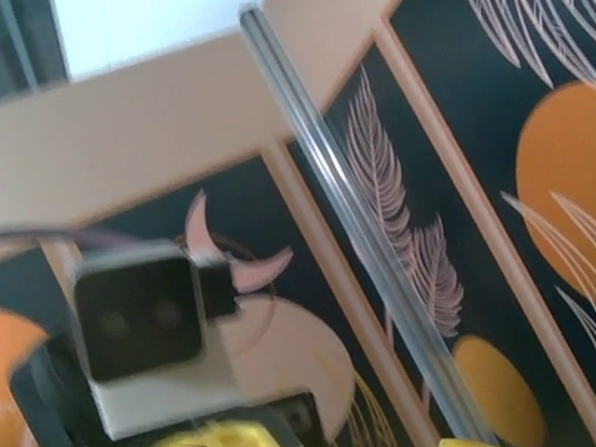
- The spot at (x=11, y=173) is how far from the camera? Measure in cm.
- 81.3 cm, roughly.
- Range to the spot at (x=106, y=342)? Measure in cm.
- Approximately 19.7 cm.
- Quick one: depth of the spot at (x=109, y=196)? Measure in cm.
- Estimated at 84.4 cm.
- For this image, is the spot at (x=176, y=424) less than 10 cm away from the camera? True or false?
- False
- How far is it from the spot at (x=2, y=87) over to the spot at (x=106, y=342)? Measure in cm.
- About 315.5 cm, straight-line.
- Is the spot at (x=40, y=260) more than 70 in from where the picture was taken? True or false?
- False
